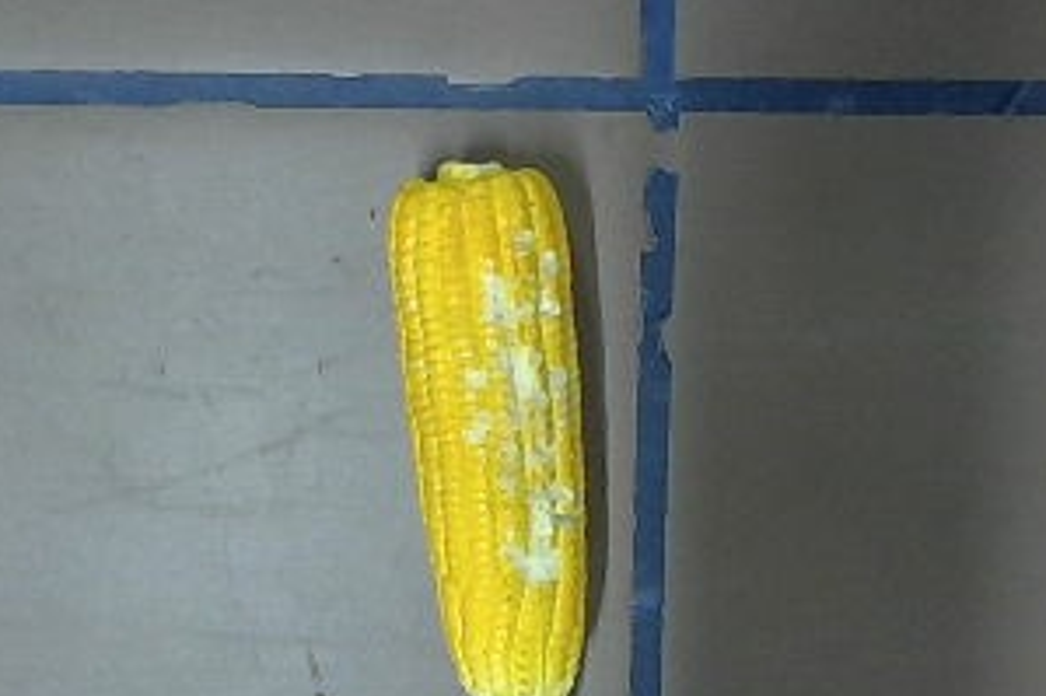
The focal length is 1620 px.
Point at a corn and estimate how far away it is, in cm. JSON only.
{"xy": [474, 239], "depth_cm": 45.6}
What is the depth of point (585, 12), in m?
0.475
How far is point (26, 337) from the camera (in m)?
0.500
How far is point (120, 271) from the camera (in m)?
0.495
